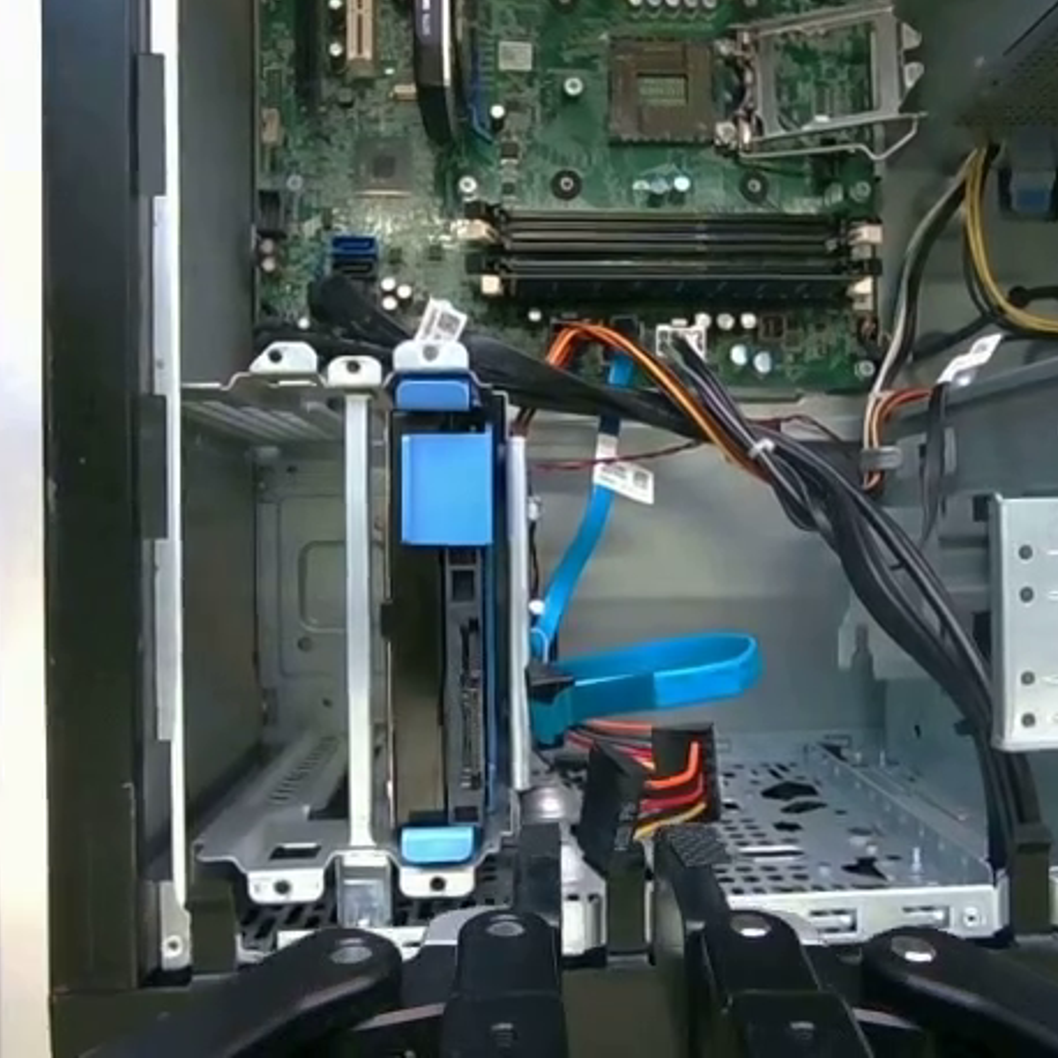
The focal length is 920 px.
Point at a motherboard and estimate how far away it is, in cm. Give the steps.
Pixel: (537, 139)
Endpoints: (259, 170), (876, 170)
Size in pixels = 876 - 259 = 617 px
Physical size ~ 24.3 cm
Depth = focal length * physical size / size in pixels = 920 * 24.3 / 617 = 36.2 cm
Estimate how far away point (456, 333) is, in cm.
28.4
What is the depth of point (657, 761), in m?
0.23
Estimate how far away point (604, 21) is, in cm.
36.1
